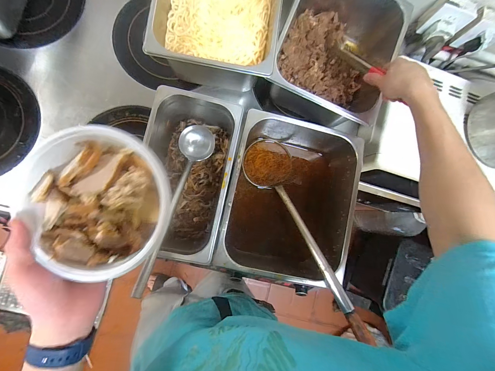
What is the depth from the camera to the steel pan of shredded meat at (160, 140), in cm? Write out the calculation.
Edge pixels: (202, 87), (165, 255)
True span across the line of sight ≈ 36.6 cm
Span in the image = √((202 − 165)² + (255 − 87)²) = 172 px
Focal length ≈ 240 px
Depth = focal length × true span ÷ span in the image = 240 × 36.6 ÷ 172 = 51.1 cm
